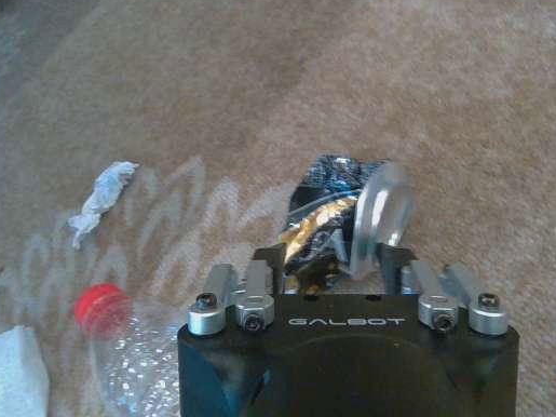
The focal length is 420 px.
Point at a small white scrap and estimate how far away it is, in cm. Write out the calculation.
Pixel: (104, 200)
Opposite edges: (74, 238), (125, 161)
Span in pixels = sqrt((125 - 74)^2 + (238 - 161)^2) = 92 px
Real span ≈ 7.5 cm
Depth = focal length * real span / span in pixels = 420 * 7.5 / 92 = 34.2 cm
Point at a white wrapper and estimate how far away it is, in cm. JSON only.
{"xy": [3, 378], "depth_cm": 29.8}
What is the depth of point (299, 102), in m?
0.338
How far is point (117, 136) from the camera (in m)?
0.423
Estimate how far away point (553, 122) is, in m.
0.245
